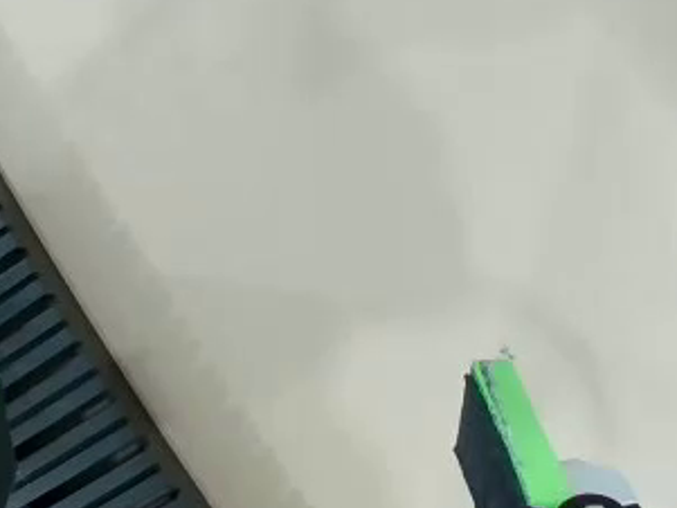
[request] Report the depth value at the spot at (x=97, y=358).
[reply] Depth: 22.7 cm.
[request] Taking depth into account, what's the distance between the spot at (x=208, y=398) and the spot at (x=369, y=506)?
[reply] Just about 6.0 cm.
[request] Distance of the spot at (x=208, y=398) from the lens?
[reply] Depth: 24.2 cm.
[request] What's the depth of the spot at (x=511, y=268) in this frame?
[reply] 24.4 cm, roughly.
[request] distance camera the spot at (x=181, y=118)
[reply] It's about 24.2 cm away.
